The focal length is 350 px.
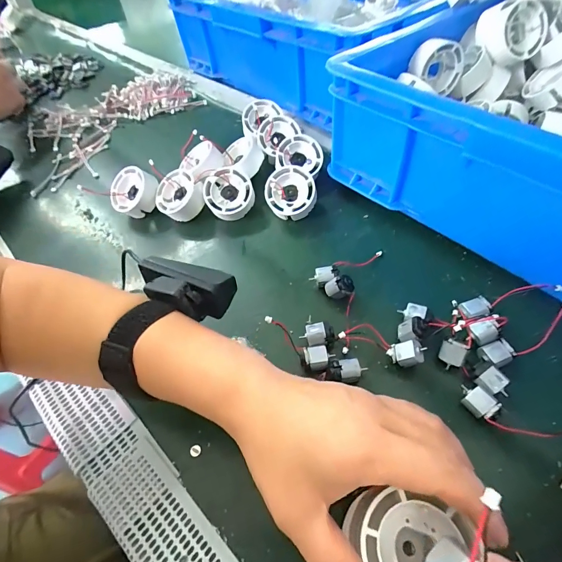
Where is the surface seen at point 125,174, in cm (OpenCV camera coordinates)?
(-18.6, -12.7, 41.5)

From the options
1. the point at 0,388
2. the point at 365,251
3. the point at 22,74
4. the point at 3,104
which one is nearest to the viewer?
the point at 365,251

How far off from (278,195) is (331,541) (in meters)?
0.314

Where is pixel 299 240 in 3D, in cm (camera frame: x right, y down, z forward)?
(2.0, -4.5, 38.4)

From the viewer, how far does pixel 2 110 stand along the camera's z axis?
51.2 cm

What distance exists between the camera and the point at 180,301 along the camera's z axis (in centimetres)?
24.0

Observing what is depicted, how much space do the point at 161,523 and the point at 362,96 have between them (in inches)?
14.45

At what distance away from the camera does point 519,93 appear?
400 mm

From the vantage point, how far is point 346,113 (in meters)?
0.342

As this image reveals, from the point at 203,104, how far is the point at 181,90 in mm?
59

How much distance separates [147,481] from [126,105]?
573 millimetres

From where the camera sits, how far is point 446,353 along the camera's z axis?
27.9 cm

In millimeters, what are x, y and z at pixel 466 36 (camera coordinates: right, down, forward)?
(213, -280, 397)

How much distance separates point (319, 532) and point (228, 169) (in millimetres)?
343

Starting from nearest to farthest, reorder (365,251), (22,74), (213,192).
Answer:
1. (365,251)
2. (213,192)
3. (22,74)

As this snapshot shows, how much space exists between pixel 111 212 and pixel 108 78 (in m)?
0.387

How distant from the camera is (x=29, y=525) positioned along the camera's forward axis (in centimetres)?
28.3

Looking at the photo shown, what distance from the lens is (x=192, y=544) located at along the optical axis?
23.2 centimetres

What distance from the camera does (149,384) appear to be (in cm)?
21.7

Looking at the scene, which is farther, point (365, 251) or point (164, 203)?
point (164, 203)

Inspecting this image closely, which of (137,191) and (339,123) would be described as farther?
(137,191)

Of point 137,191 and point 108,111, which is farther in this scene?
point 108,111

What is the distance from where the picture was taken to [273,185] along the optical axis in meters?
0.385
